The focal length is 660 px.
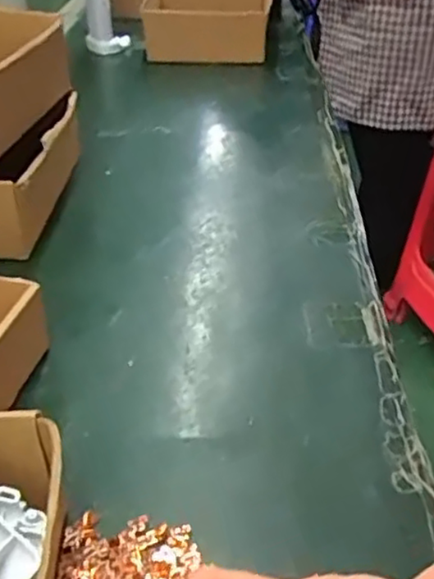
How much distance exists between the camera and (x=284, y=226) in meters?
0.573

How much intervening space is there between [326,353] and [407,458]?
10.1cm

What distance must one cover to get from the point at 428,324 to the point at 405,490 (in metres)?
1.313

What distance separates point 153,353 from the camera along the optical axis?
1.479ft

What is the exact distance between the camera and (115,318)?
0.485 meters

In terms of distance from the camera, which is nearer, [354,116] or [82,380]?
[82,380]

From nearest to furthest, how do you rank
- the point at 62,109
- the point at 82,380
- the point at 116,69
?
the point at 82,380, the point at 62,109, the point at 116,69

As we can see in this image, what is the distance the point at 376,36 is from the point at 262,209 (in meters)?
0.862

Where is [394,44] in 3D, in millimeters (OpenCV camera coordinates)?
(349, -482, 1277)

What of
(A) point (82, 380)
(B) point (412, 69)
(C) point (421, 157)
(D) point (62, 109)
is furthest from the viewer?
(C) point (421, 157)

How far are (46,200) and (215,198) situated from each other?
0.498 ft

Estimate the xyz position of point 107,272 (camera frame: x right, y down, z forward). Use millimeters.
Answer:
(-86, -13, 531)

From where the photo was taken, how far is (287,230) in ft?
1.859

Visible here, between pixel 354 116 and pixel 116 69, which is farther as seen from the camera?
pixel 354 116

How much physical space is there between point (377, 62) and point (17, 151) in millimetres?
974

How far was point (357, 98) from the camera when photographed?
4.475 ft

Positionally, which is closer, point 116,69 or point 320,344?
point 320,344

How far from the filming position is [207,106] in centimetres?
81.5

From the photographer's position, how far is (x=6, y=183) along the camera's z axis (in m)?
0.501

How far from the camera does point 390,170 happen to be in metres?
1.690

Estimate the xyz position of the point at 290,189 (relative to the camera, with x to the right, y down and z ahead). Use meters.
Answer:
(0.072, -0.098, 0.643)

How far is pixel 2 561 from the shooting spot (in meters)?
0.277

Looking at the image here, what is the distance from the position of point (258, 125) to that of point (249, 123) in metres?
0.010
